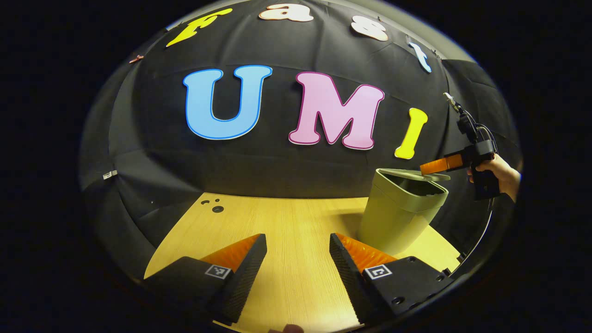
Query: Estimate the distance from the camera to point <378, 266>. (Unit: millimeters) A rough figure will do. Digits only.
Result: 66
Query: Depth order question: does the table at pixel <286, 221> come after point <236, 276> going away from the camera? Answer yes or no.
Result: yes
Query: Give me the difference in range between point <341, 106> and the pale-green plastic bin at pixel <399, 213>, the first being farther. (Unit: millimeters) A rough figure will do. Digits only.
Result: 185
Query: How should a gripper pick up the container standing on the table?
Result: Grip it gently by its rim or sides and keep it upright while lifting.
Query: does the spot at pixel <278, 166> exceed 400 mm in distance from the camera
Answer yes or no.
Result: yes
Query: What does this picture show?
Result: A fisheye view from a gripper over a wooden table with a bin on it, while a hand at the right holds another gripper-like device and colourful cutout letters hang on a black backdrop.
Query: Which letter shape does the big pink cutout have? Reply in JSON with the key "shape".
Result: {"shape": "M"}
